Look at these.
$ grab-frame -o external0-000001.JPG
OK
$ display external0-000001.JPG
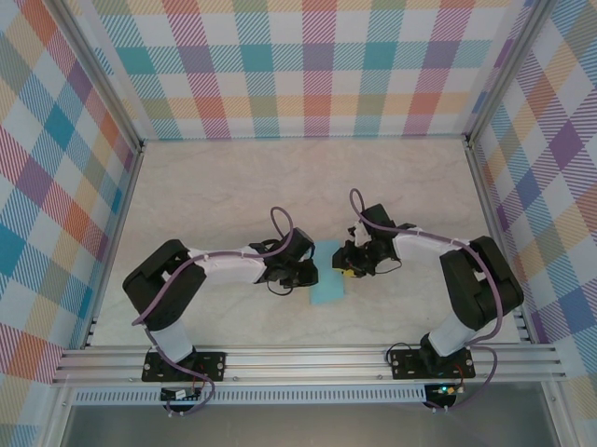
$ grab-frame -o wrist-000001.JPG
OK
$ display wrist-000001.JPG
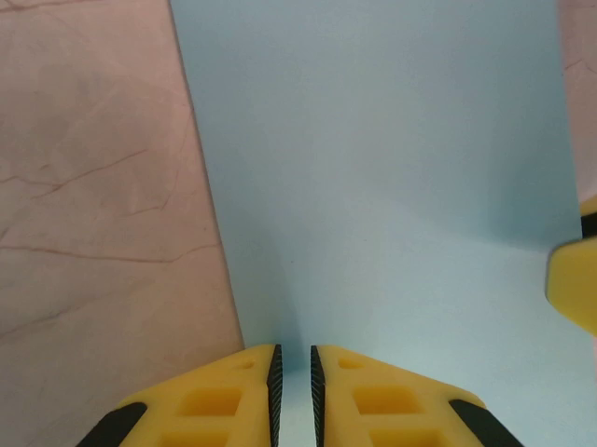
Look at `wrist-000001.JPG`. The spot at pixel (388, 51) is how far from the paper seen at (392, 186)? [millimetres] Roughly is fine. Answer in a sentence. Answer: It comes to 35 mm.
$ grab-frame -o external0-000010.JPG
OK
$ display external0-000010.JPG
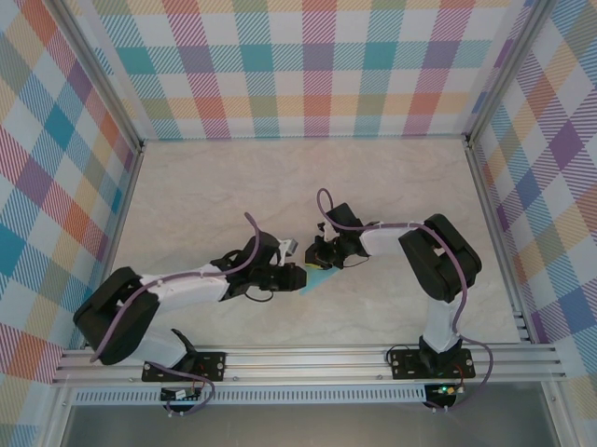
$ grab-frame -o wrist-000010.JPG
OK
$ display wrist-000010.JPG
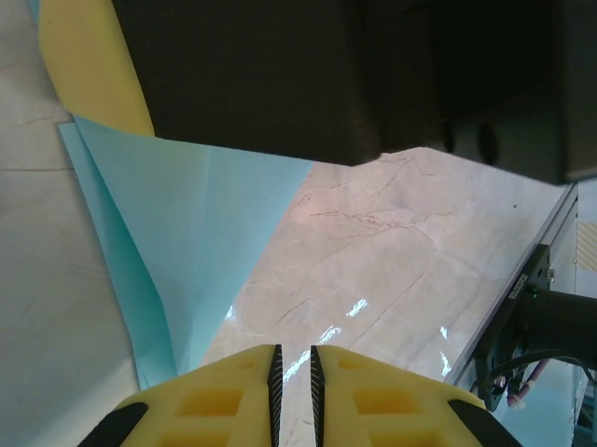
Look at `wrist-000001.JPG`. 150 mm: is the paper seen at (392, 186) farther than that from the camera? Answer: no
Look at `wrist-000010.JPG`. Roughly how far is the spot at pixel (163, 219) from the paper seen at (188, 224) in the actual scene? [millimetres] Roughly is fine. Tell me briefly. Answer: About 8 mm apart.
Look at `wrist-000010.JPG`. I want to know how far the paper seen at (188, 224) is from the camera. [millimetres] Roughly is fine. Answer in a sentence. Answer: The depth is 109 mm.
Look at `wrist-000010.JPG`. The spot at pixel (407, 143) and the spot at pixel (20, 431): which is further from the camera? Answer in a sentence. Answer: That's the spot at pixel (20, 431).
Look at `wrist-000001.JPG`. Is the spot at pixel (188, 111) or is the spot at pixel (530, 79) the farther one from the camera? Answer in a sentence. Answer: I'd go with the spot at pixel (530, 79).
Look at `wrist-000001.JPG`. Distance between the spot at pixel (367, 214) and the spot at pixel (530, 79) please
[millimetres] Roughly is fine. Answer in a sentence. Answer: I get 79 mm.
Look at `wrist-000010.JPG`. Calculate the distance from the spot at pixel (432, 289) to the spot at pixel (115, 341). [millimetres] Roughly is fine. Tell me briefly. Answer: 189 mm or so.
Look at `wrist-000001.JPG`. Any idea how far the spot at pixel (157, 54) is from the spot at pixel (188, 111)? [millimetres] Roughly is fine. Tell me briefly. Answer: Around 11 mm.
